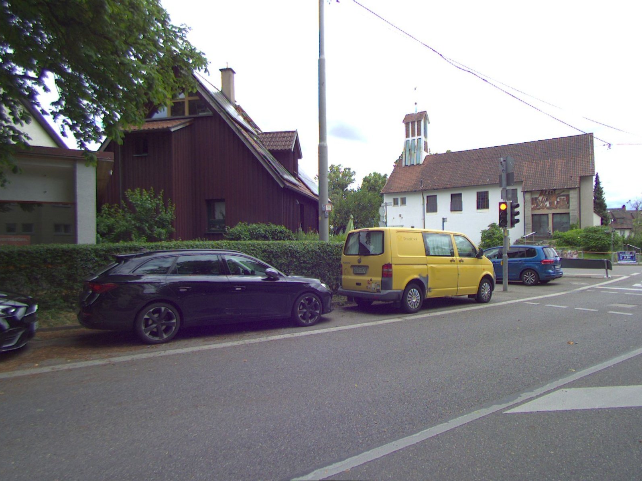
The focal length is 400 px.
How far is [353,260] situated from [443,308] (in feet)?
7.79

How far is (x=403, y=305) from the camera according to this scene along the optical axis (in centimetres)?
892

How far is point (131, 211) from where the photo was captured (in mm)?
15073

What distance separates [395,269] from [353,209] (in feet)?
39.0

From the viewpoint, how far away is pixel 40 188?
12.2 m

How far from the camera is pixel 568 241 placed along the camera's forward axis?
37.0 meters

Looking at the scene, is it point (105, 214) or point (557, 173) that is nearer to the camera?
point (105, 214)

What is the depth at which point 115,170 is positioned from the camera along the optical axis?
16034 millimetres

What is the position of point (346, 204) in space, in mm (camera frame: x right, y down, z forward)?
(1352, -1838, 20846)

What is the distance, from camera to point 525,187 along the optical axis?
44.1 metres

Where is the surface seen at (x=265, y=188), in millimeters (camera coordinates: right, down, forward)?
(-2234, -2006, 16118)

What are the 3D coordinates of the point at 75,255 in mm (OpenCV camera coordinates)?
(-4849, 278, 7950)

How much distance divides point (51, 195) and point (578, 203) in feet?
158

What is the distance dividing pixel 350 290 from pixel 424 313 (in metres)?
1.78

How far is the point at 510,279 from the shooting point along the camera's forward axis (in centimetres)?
1678

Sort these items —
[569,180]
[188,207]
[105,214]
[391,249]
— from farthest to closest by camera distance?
[569,180]
[188,207]
[105,214]
[391,249]

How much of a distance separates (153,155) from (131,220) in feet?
10.2

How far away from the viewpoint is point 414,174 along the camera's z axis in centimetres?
5554

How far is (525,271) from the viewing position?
15850mm

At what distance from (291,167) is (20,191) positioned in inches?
440

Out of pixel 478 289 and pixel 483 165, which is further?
pixel 483 165

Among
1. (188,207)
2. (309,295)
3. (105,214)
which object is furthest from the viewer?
(188,207)

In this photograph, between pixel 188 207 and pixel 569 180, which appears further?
pixel 569 180
